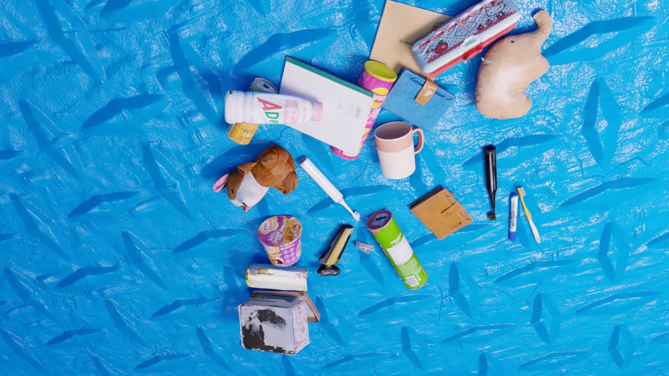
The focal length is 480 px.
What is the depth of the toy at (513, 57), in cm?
97.2
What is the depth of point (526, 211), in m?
1.199
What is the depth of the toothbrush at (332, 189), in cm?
117.5
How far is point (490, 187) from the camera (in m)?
1.143
